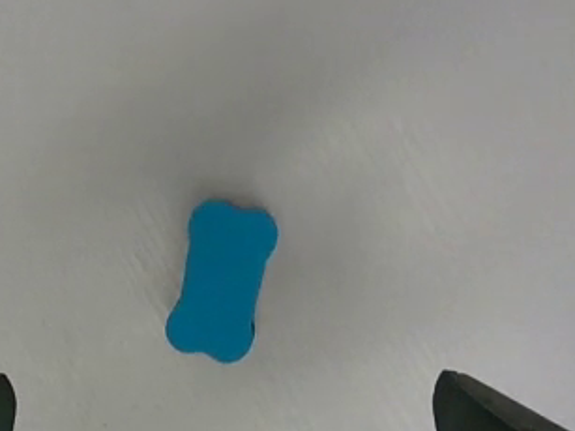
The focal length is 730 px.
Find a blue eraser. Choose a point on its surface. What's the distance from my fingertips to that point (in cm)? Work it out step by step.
Where the fingertips would meet: at (220, 392), depth: about 14.9 cm
Blue eraser: at (231, 240), depth: about 34.2 cm
Forward = object depth - fingertip depth = 34.2 - 14.9 = 19.3 cm
Right of the fingertips: about 0.3 cm
Down from the fingertips: about -4.8 cm
Straight-line distance = sqrt(forward^2 + right^2 + down^2) = sqrt(19.3^2 + 0.3^2 + (-4.8)^2) = 19.9 cm
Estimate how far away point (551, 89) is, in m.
0.332
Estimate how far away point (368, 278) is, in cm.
35.3
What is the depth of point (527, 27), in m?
0.329
